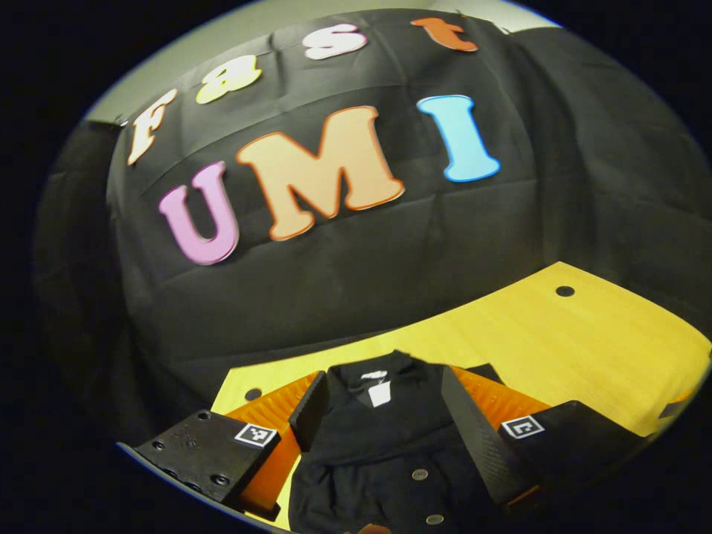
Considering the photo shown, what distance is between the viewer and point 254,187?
0.519 meters

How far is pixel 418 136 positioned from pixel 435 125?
0.194ft

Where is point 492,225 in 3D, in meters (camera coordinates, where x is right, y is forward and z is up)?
(0.355, 0.534, 0.128)

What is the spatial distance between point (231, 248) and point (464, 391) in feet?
2.055

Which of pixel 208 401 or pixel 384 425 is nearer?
pixel 384 425

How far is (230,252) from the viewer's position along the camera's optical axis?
0.570m

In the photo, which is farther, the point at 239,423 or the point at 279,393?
the point at 279,393

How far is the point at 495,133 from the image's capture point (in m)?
0.425

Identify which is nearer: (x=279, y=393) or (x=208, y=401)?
(x=279, y=393)

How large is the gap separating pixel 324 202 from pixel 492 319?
491 mm

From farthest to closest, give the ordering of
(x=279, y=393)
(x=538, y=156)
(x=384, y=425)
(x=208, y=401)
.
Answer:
1. (x=208, y=401)
2. (x=538, y=156)
3. (x=384, y=425)
4. (x=279, y=393)

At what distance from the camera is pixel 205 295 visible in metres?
0.598

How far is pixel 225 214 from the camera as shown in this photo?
53.9 cm

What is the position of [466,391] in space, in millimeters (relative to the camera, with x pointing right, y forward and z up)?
(54, 94, -72)

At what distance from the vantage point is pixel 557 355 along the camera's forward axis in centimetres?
27.5

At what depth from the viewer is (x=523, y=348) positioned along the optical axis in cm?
33.1

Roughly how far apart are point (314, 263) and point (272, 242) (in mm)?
122

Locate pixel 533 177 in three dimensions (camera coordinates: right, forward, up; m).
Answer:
(0.484, 0.468, 0.289)

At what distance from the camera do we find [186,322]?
1.988 feet

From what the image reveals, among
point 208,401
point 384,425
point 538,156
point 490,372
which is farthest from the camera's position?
point 208,401

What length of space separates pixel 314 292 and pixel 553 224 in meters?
0.727

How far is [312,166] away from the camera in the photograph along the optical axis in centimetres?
50.3

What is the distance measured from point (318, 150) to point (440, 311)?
0.561 m
